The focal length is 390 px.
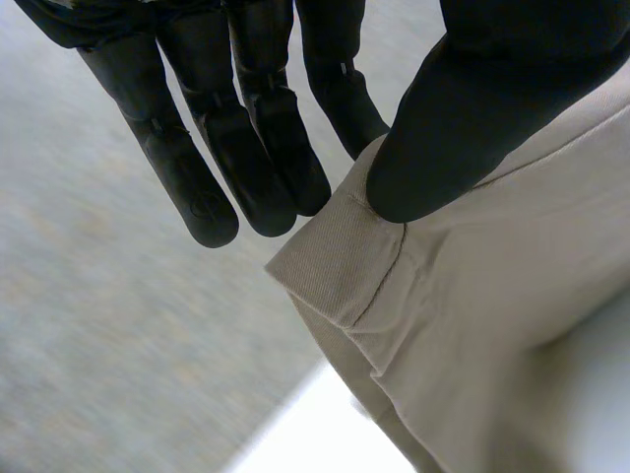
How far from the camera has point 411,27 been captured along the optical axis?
73.1 centimetres

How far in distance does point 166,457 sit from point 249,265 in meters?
0.312

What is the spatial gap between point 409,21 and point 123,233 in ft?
2.102

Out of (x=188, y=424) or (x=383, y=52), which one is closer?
(x=188, y=424)

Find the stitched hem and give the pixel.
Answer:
(340,266)

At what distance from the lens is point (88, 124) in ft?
1.930

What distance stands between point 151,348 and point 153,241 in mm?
162

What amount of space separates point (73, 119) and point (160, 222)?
203 mm

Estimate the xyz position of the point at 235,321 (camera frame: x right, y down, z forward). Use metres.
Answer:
(-0.127, 0.130, 0.614)

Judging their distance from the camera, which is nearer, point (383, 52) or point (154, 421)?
point (154, 421)

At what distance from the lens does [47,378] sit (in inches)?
21.61

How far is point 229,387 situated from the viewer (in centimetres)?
60.3

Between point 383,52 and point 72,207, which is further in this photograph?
point 383,52

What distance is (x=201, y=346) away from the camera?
599 millimetres

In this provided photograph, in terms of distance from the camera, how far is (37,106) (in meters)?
0.575

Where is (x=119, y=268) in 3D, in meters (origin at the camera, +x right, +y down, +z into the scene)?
(-0.297, 0.043, 0.582)

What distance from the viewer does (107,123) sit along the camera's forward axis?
0.595m

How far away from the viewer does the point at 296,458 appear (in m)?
0.444
